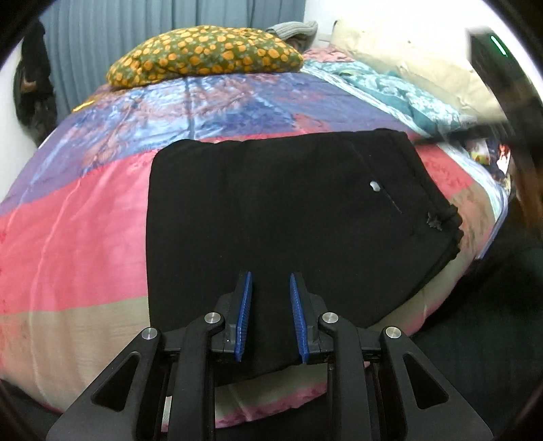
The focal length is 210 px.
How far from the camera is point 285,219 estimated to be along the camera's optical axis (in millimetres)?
160

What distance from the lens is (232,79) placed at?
683 millimetres

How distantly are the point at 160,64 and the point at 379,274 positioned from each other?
101.6 cm

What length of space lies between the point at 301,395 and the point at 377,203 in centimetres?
17.2

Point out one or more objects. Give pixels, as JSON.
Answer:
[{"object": "bed", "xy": [68, 237]}]

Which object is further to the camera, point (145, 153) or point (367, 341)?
point (145, 153)

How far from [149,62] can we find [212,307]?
3.281ft

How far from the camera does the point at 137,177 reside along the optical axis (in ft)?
0.795

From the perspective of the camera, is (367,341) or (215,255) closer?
(367,341)

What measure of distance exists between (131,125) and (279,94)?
1.364 feet

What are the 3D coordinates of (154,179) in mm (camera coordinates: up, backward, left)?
(44, -184, 114)

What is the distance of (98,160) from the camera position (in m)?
0.276

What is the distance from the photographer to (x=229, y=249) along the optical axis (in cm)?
14.2

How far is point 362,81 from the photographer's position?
744 mm

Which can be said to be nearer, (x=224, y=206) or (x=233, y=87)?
(x=224, y=206)

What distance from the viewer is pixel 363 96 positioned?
0.671m

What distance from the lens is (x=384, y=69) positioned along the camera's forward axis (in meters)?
0.850

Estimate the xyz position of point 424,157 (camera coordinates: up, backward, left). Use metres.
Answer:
(0.156, -0.379, -0.368)
